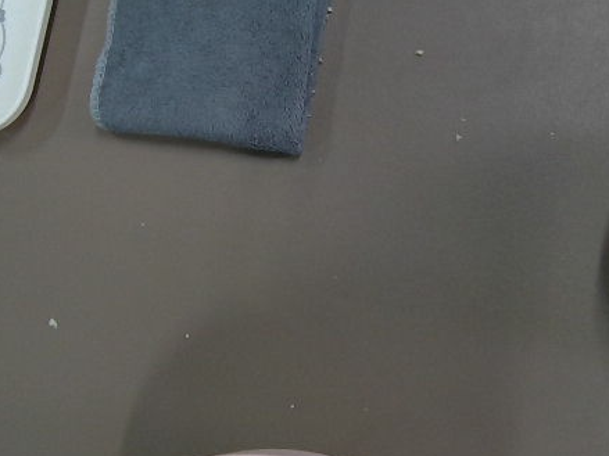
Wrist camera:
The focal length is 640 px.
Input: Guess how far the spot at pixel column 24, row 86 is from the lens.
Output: 380 millimeters
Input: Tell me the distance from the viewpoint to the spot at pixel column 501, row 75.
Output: 326 millimeters
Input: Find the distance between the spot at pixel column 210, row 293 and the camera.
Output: 358 millimeters
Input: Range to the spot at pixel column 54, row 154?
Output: 387 millimeters
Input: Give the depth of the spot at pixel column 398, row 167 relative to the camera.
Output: 336 millimeters
